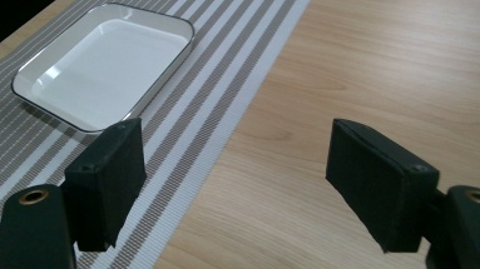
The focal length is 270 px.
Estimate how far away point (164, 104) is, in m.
0.244
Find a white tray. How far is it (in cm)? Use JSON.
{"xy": [105, 63], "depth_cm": 28.8}
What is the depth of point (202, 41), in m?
0.285
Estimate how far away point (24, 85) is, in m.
0.275
